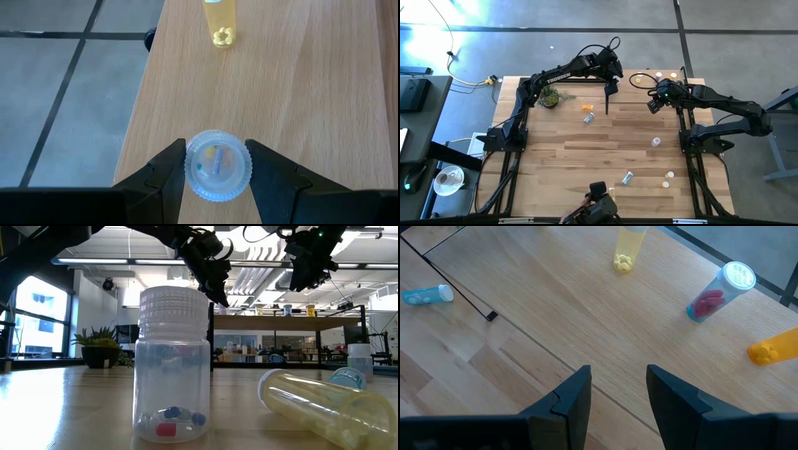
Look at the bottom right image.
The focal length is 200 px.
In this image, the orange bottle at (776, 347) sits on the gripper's right.
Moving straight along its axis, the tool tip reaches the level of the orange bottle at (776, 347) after 64 millimeters.
